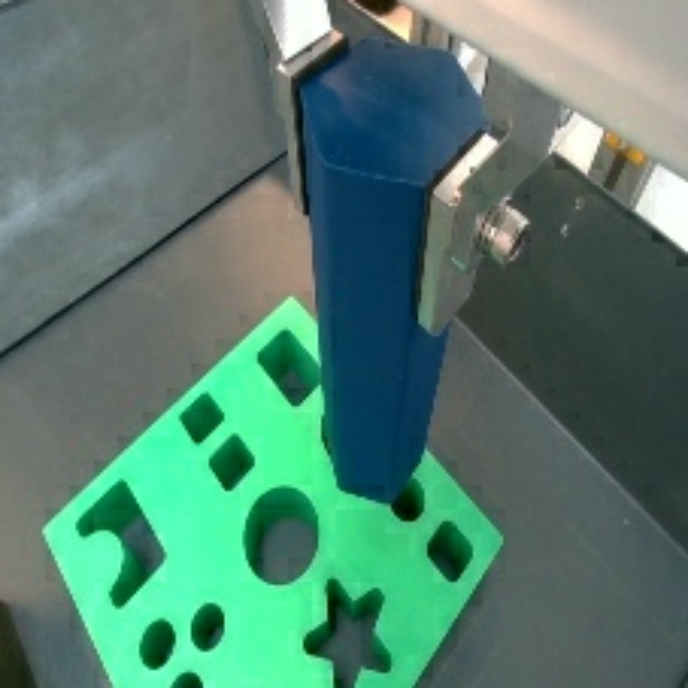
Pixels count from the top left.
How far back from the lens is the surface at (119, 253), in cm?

It's roughly 49.3 centimeters from the lens.

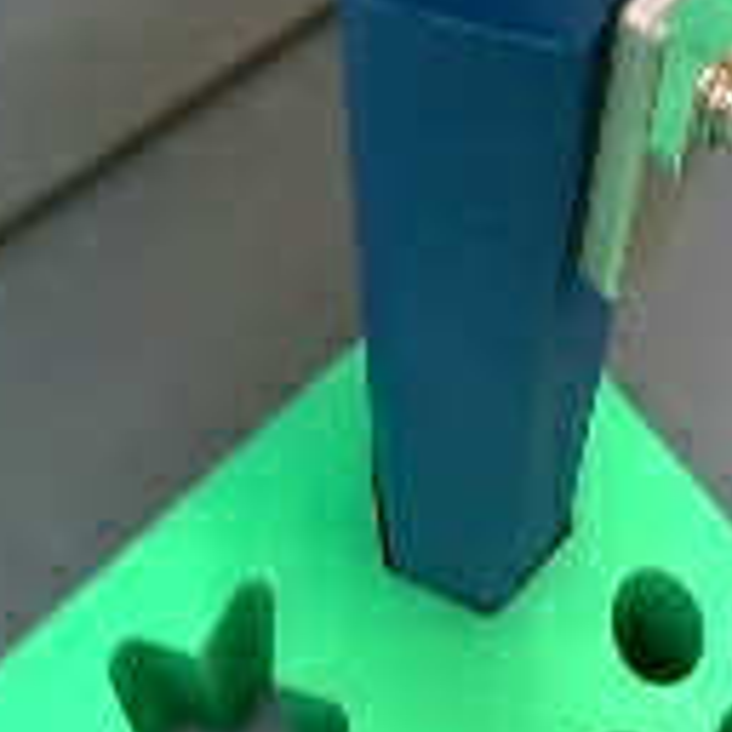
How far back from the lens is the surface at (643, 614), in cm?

It's roughly 21.6 centimeters from the lens.

